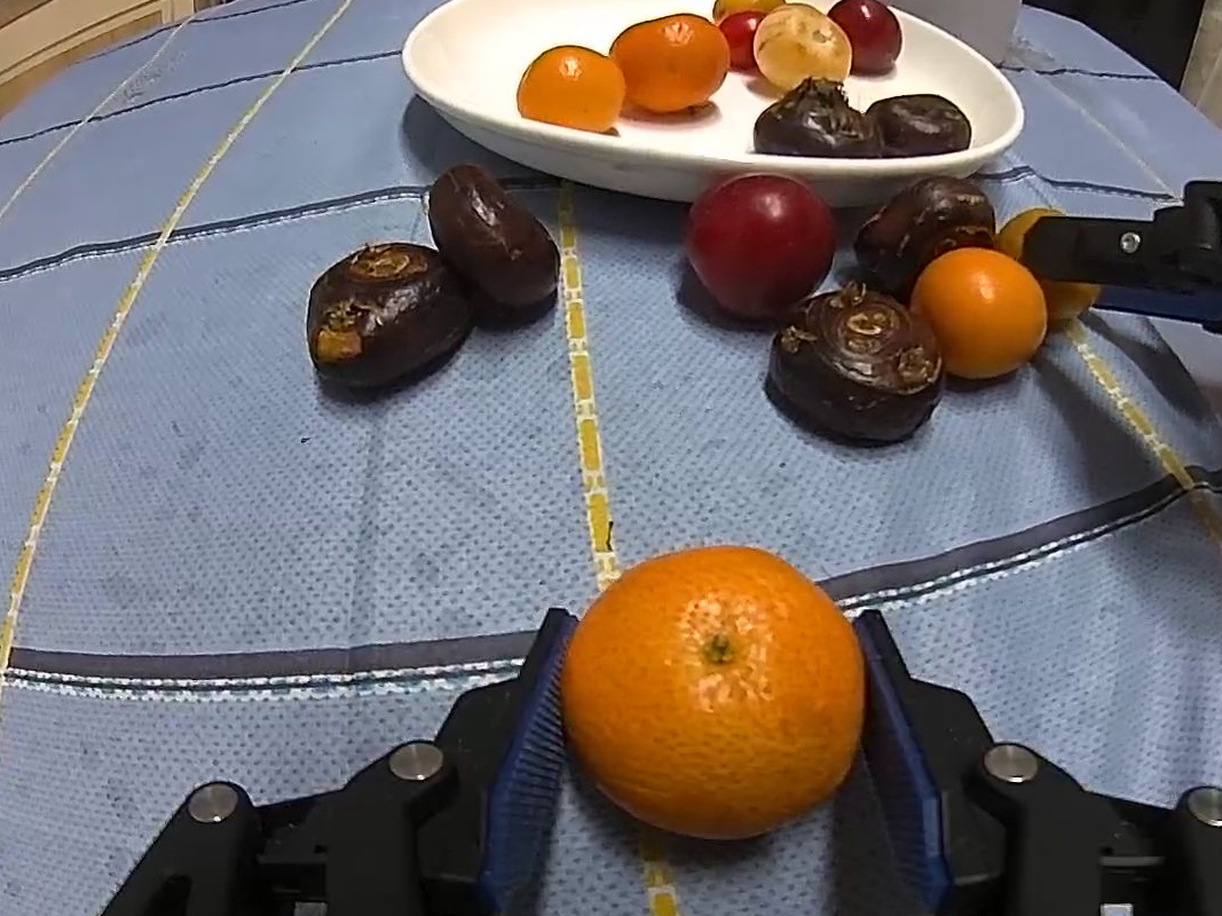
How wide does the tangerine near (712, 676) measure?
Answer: ~0.045 m.
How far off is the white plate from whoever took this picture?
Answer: ~0.260 m.
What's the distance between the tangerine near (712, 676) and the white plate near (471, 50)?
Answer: ~0.288 m.
